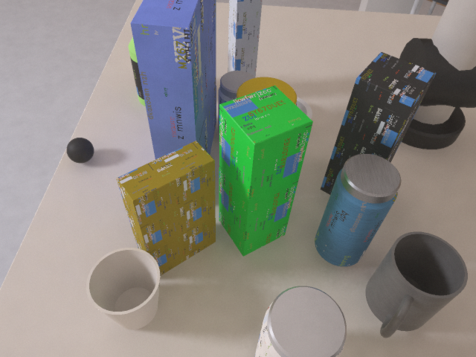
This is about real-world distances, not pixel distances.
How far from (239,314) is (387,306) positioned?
0.170 metres

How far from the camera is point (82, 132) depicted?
64.9 centimetres

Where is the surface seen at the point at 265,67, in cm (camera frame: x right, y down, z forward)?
(5.8, -23.0, 79.5)

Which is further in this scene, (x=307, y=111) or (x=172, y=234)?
(x=307, y=111)

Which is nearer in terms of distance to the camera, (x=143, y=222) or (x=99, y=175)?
(x=143, y=222)

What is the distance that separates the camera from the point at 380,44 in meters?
0.870

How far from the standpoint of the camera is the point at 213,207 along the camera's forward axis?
459 millimetres

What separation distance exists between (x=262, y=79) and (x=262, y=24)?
45.0 centimetres

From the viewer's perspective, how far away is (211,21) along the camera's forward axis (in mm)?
493

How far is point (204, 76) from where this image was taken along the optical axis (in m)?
0.481

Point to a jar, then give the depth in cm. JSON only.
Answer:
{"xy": [356, 208], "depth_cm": 40.8}

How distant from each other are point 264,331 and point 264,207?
14.7 cm

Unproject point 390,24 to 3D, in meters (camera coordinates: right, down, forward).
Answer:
(0.371, -0.373, 0.932)

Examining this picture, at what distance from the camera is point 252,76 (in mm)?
591

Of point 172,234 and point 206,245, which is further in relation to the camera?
point 206,245

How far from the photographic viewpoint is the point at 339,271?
501mm

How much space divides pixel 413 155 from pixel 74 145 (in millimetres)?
545

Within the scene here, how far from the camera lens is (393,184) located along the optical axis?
0.400m
